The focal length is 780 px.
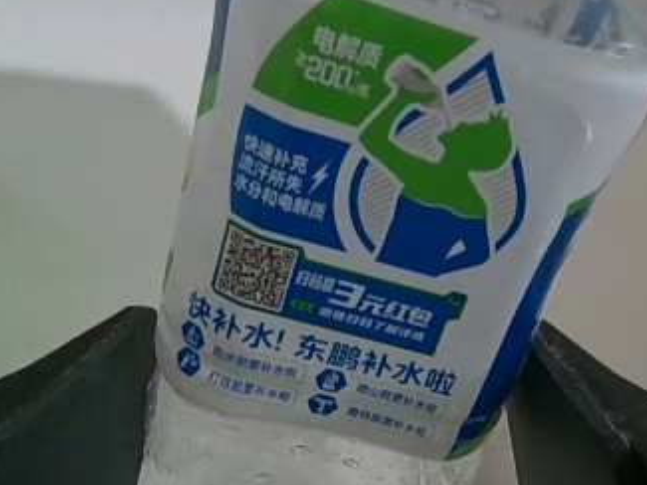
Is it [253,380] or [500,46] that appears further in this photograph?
[253,380]

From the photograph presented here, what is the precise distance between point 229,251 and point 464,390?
0.134 feet

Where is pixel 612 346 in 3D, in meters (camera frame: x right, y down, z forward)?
(0.280, 0.101, 0.745)

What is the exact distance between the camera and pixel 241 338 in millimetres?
115

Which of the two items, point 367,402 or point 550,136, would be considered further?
point 367,402

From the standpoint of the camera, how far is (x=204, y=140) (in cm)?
10.5

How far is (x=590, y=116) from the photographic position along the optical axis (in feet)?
0.307

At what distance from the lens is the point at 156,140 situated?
297mm

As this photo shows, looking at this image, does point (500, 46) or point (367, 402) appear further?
point (367, 402)

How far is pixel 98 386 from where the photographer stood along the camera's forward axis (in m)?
0.116

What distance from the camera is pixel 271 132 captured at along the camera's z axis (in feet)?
0.321

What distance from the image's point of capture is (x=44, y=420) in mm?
97

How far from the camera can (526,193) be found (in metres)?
0.099

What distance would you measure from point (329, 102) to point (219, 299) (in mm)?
34

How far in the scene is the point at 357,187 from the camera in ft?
0.327

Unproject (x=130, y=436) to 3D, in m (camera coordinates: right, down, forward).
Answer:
(-0.032, 0.033, 0.133)

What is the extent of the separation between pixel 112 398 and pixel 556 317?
2.314ft

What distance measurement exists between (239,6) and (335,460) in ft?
0.243

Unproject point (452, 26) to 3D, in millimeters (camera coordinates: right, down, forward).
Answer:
(15, -25, 88)

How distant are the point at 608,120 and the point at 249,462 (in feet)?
0.260
